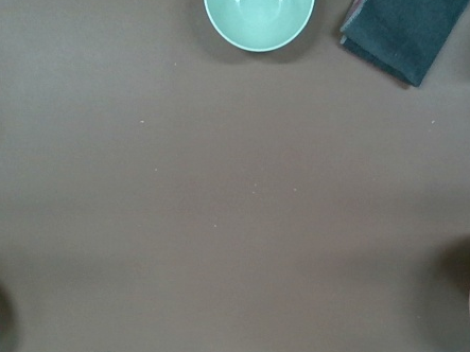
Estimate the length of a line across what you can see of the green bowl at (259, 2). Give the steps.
True span ~ 11.9 cm
Opposite edges: (205, 6), (313, 6)
Apparent span = 313 - 205 = 108 px
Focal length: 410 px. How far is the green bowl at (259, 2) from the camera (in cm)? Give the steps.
Distance = focal length * true span / apparent span = 410 * 11.9 / 108 = 45.2 cm
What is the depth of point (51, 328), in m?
0.589
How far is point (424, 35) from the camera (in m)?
0.472
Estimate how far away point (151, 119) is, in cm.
51.2
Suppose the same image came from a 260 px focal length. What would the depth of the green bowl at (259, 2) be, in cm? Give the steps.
Distance = focal length * true span / apparent span = 260 * 11.9 / 108 = 28.6 cm
